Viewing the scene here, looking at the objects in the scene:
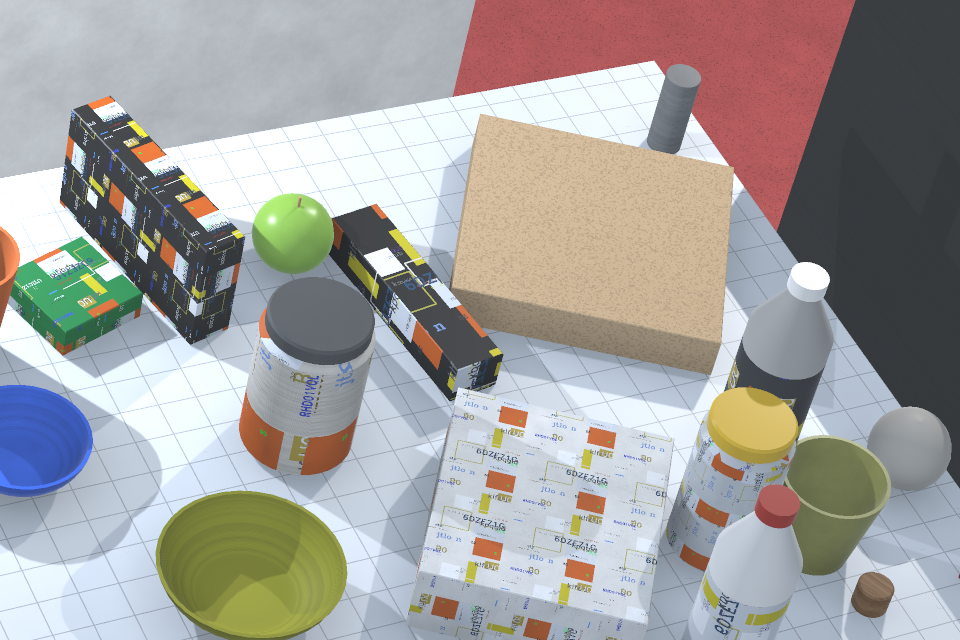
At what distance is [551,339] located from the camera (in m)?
2.710

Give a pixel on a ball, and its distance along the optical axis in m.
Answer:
[911,447], 2.621 m

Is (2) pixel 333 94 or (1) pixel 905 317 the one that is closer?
(1) pixel 905 317

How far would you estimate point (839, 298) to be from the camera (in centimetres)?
320.2

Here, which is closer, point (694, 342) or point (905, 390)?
point (694, 342)

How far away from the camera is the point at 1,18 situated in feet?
9.996

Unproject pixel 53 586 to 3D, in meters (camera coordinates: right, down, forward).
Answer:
(-0.310, 0.194, 2.436)

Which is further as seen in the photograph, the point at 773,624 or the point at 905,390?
the point at 905,390

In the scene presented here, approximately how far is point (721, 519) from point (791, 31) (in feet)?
7.040

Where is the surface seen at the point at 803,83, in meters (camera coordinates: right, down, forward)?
(0.435, -0.318, 4.502)

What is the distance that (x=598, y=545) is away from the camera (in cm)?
247.9

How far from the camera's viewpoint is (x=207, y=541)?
2.478 metres

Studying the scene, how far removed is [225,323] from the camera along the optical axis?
2646mm

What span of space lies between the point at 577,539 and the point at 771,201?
74.45 inches

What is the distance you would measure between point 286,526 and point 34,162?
2.698ft

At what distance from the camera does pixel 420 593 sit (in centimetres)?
244.4

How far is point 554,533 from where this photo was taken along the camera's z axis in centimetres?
247.9

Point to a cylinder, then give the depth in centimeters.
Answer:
(872, 594), 254.9 centimeters

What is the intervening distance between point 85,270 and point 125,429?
149 mm
